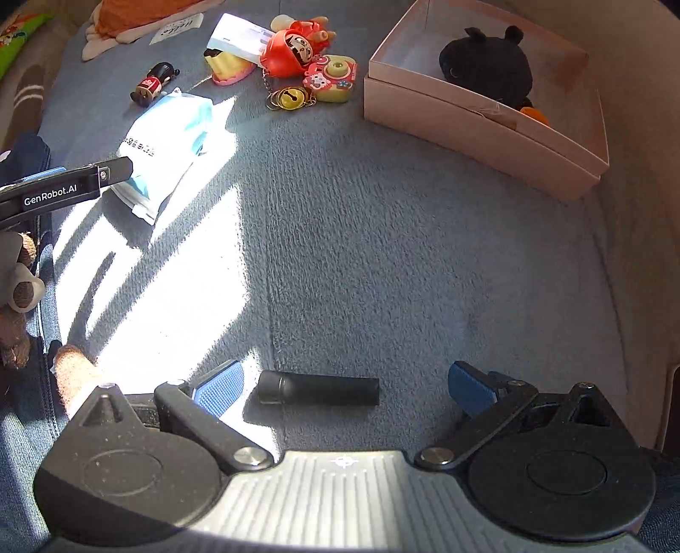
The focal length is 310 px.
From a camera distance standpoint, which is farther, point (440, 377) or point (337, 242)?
point (337, 242)

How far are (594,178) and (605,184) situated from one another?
0.08 m

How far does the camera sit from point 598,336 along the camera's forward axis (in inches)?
7.51

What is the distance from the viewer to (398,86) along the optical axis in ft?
0.64

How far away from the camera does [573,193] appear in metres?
0.20

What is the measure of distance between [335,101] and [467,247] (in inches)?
6.69

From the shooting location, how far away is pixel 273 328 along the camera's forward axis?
0.20 meters

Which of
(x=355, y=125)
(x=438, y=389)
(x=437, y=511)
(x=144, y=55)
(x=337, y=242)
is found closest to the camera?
(x=437, y=511)

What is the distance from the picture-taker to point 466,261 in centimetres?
21.0

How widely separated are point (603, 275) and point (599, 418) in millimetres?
206

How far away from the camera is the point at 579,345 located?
0.624 ft

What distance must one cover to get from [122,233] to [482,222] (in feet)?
0.96

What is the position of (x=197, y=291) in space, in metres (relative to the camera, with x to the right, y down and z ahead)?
(-0.105, 0.003, 0.208)

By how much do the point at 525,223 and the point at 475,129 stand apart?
82 mm

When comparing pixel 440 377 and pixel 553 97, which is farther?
pixel 553 97

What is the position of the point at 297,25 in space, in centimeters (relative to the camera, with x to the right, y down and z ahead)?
(-4.7, -25.2, 22.6)

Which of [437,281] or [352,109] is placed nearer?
[437,281]

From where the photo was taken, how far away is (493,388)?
9.0 centimetres

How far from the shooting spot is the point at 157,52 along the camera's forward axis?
29.6 centimetres

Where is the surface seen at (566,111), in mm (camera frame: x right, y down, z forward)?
(233, -186, 237)

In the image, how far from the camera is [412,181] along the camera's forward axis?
0.743ft

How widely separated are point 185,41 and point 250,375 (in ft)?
1.45

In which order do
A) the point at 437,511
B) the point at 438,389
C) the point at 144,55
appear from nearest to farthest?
the point at 437,511, the point at 438,389, the point at 144,55
